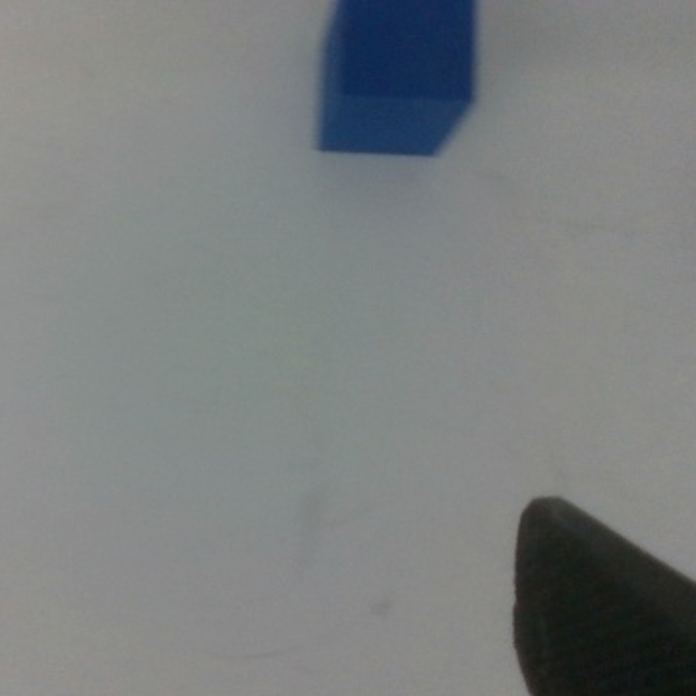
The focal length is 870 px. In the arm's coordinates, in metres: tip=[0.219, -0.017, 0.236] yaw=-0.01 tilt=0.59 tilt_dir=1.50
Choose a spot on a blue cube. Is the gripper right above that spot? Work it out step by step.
Blue cube: pixel (397, 58)
Where the gripper would land: (227, 545)
Gap right in the image ≈ 0.064 m
Gap up in the image ≈ 0.166 m
Image right, in the arm's axes = (cos(yaw), sin(yaw)) = (cos(-0.01), sin(-0.01)) = (1.000, -0.010)
Image up, in the arm's axes = (-sin(yaw), cos(yaw)) = (0.010, 1.000)
Move = gap right × image right + gap up × image up = 0.064 × (1.000, -0.010) + 0.166 × (0.010, 1.000) = (0.066, 0.165) m
Goal = tip + move = (0.219, -0.017) + (0.066, 0.165) = (0.285, 0.148) m
Length of the move = √(0.066² + 0.165²) = 0.178 m
Lined up (within 0.02 m)? 0.178 ≥ 0.02, so no
